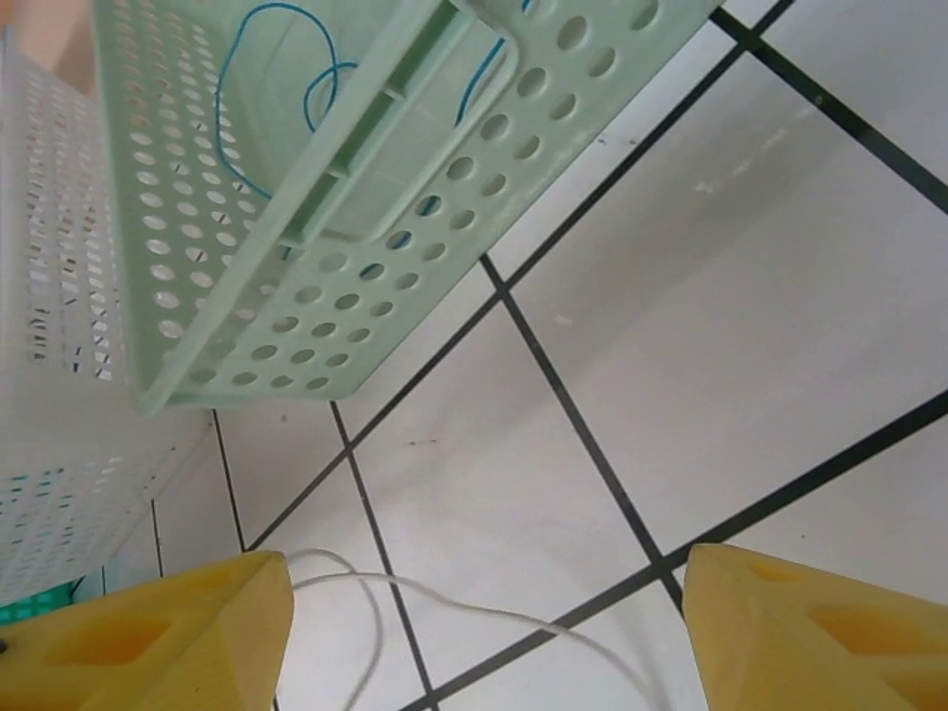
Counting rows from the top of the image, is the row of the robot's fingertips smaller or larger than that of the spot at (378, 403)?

The row number is larger for the robot's fingertips.

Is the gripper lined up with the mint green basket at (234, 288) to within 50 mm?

no

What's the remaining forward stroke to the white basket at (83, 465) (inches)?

The white basket at (83, 465) is 6.5 in ahead.

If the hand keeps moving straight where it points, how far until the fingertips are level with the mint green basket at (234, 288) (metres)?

Still 0.080 m.

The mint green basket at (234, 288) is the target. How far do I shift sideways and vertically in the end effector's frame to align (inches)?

The gripper should go 2.6 in left and 0.8 in up.

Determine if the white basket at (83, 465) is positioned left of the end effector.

yes

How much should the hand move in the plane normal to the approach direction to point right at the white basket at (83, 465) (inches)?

The in-plane displacement from the gripper axis to the white basket at (83, 465) amounts to 7.7 in left and 4.0 in down.

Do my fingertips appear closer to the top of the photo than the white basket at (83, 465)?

No.

